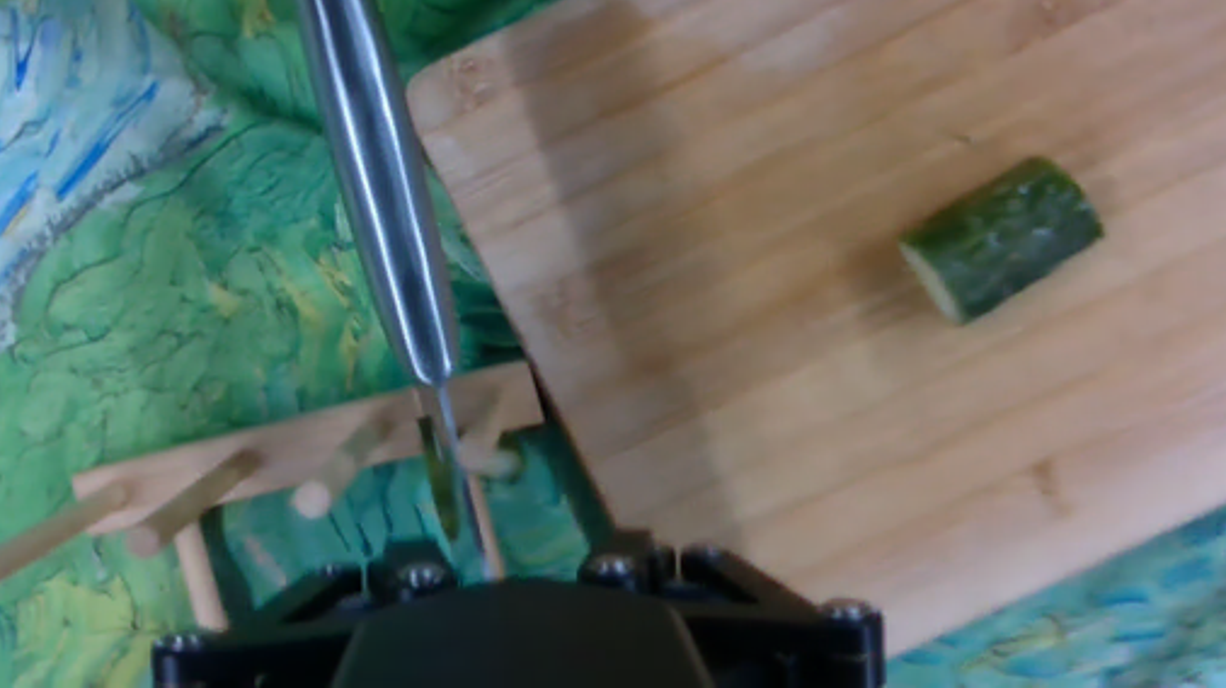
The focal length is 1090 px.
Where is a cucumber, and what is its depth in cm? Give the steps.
Pixel: (999, 238)
Edge pixels: (925, 285), (1079, 188)
Size in the image = √((1079 − 925)² + (285 − 188)²) = 182 px
Physical size ≈ 5.3 cm
Depth = focal length × physical size ÷ size in the image = 1090 × 5.3 ÷ 182 = 31.7 cm
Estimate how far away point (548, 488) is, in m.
0.37
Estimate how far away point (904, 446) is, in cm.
35.4
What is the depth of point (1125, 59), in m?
0.35
